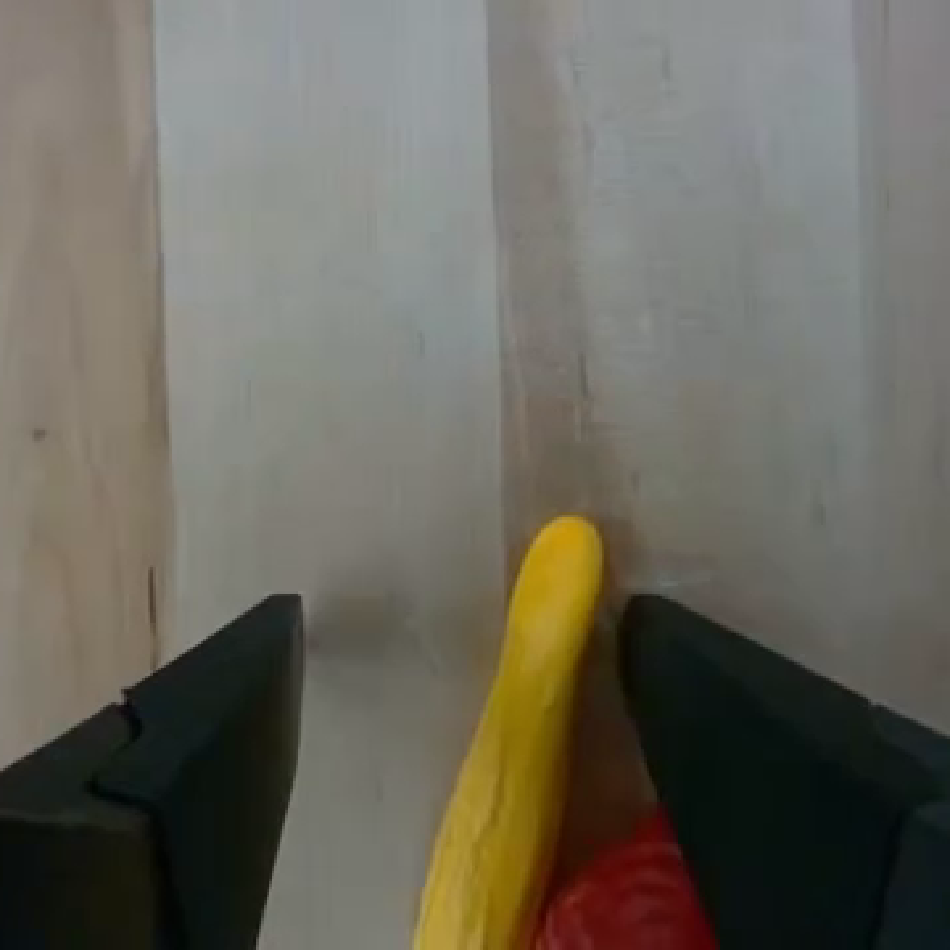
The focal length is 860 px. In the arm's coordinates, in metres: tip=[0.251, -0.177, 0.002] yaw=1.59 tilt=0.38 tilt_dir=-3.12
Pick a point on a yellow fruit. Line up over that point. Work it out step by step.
Yellow fruit: at (478, 906)
Where the gripper would land: (467, 629)
Error right in the image ≈ -0.001 m
Error up in the image ≈ -0.032 m
Image right, in the arm's axes = (cos(yaw), sin(yaw)) = (cos(1.59), sin(1.59)) = (-0.019, 1.000)
Image up, in the arm's axes = (-sin(yaw), cos(yaw)) = (-1.000, -0.019)
Move = error right × image right + error up × image up = -0.001 × (-0.019, 1.000) + (-0.032) × (-1.000, -0.019) = (0.032, 0.000) m
Target = tip + move = (0.251, -0.177) + (0.032, 0.000) = (0.283, -0.177) m
Length of the move = √(0.032² + 0.000²) = 0.032 m
Lined up to begin with (within 0.02 m)? 0.032 ≥ 0.02, so no
